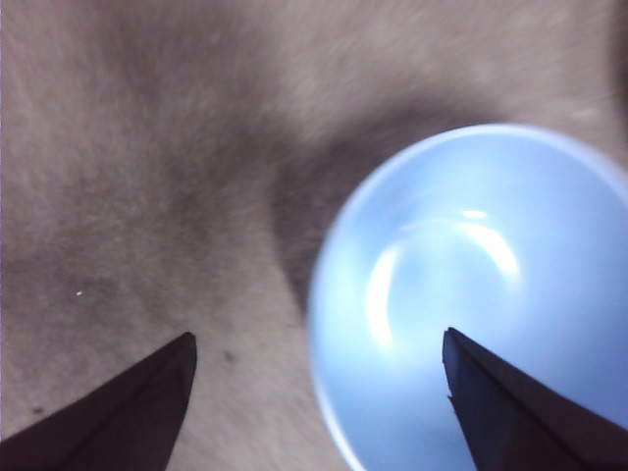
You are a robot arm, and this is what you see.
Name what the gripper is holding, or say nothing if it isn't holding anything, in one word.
Nothing
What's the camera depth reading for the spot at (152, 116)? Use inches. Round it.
7 inches
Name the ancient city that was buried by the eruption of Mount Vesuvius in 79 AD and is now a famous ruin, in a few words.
Pompeii
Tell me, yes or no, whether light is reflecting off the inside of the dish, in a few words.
Yes, it is
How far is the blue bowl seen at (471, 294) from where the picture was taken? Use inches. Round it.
7 inches
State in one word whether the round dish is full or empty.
Empty
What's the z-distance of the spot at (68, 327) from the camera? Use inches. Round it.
7 inches
